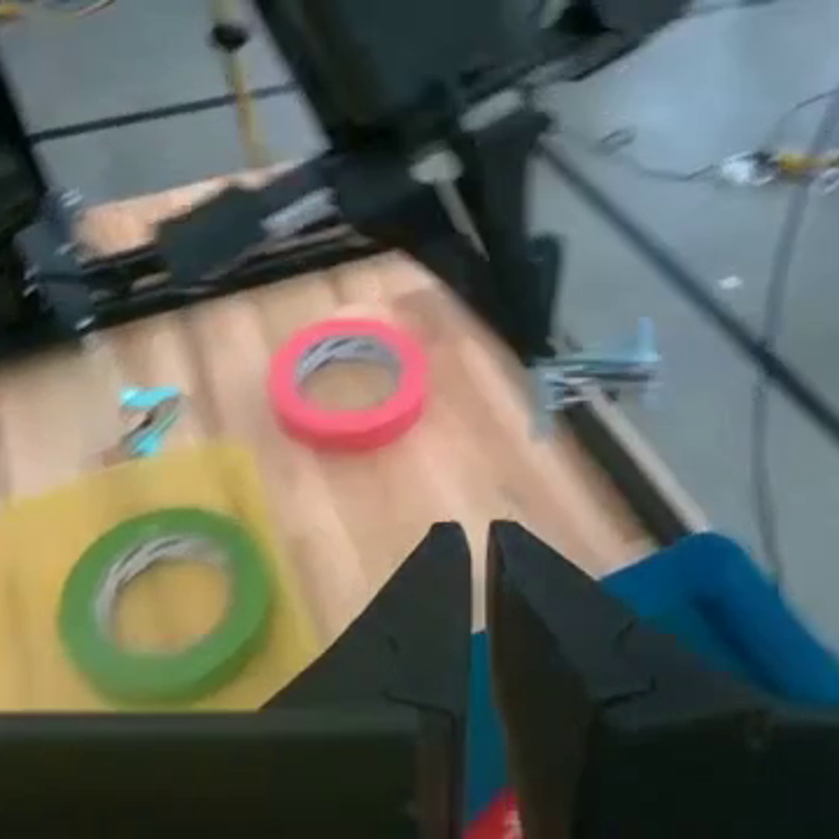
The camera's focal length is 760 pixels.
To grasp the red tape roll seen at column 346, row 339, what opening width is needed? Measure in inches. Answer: 4.6
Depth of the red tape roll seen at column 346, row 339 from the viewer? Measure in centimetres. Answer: 59.9
